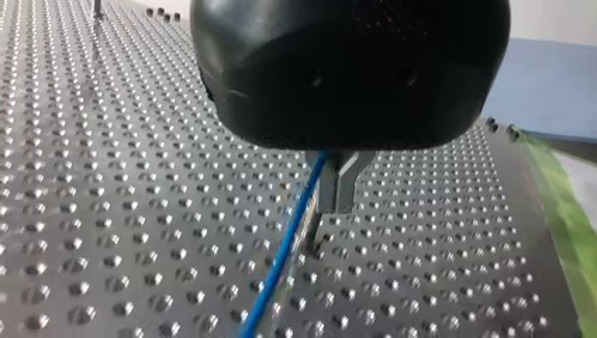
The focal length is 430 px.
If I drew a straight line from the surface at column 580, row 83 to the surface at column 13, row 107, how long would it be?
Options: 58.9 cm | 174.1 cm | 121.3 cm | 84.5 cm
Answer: 84.5 cm
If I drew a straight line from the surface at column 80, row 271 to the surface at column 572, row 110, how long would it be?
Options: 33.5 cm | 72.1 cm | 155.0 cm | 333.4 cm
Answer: 72.1 cm
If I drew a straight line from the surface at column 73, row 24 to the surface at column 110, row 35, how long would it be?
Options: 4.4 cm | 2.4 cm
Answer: 4.4 cm
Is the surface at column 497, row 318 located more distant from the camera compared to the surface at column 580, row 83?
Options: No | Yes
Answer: No
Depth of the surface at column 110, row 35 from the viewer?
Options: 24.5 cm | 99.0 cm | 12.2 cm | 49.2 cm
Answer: 49.2 cm
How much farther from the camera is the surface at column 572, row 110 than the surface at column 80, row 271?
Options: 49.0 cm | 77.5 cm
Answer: 49.0 cm
